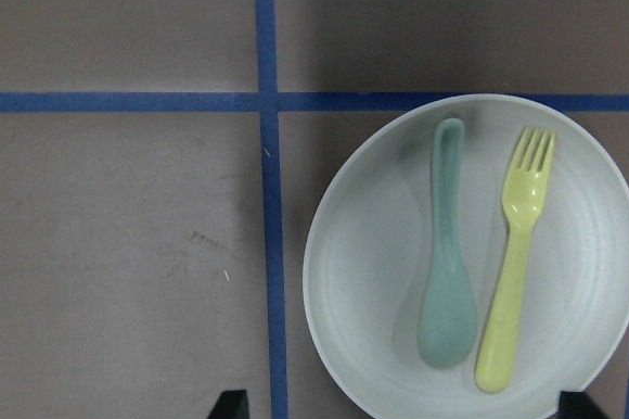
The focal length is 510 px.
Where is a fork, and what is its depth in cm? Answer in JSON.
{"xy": [524, 193], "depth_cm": 29.4}
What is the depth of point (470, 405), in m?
0.335
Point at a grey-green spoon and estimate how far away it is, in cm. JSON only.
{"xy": [447, 331], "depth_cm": 31.6}
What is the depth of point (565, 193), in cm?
30.9
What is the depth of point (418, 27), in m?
0.279
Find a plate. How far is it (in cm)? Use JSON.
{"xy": [370, 237], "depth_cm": 30.0}
